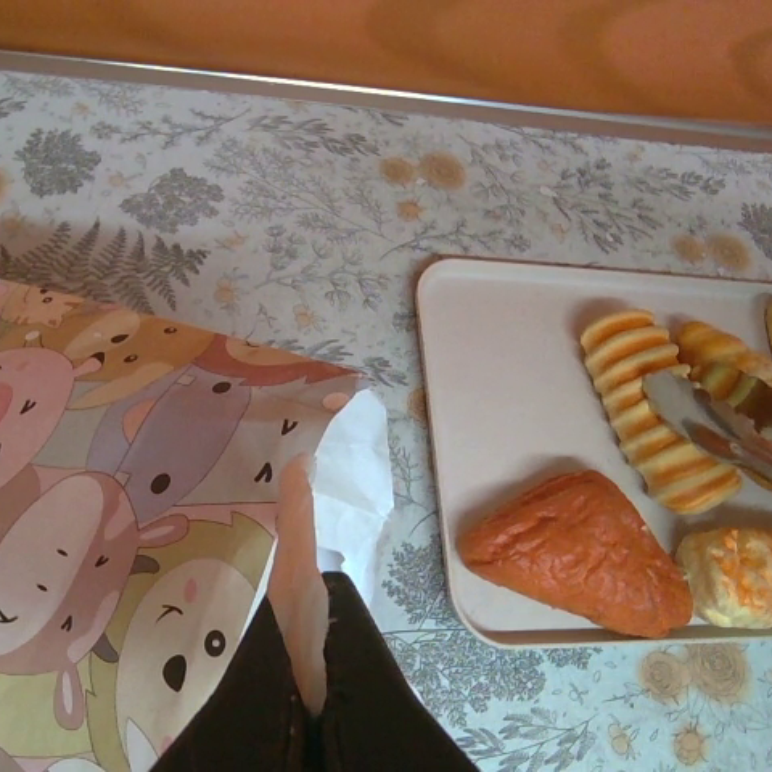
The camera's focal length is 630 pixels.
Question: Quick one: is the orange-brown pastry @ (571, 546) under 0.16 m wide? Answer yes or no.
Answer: yes

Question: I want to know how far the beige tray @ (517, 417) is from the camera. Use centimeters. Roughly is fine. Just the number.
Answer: 44

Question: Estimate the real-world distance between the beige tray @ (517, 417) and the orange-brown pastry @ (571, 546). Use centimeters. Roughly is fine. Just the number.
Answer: 10

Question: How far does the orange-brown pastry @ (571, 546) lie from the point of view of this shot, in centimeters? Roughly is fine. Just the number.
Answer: 36

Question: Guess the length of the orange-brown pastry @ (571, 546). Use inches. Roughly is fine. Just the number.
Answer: 5

